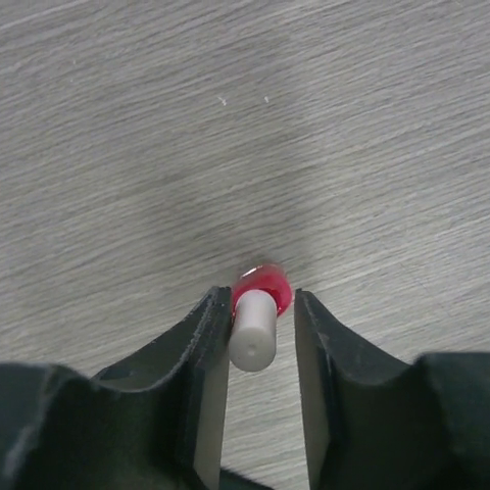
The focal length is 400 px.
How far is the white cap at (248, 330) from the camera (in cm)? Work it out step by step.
True size ~ 1.3 cm
Endpoints: (232, 330), (275, 330)
Size in the image = 275 - 232 = 43 px
Depth = focal length * true size / size in the image = 400 * 1.3 / 43 = 12.1 cm
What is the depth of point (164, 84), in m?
0.192
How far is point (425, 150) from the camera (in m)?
0.197
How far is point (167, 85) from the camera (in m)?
0.192
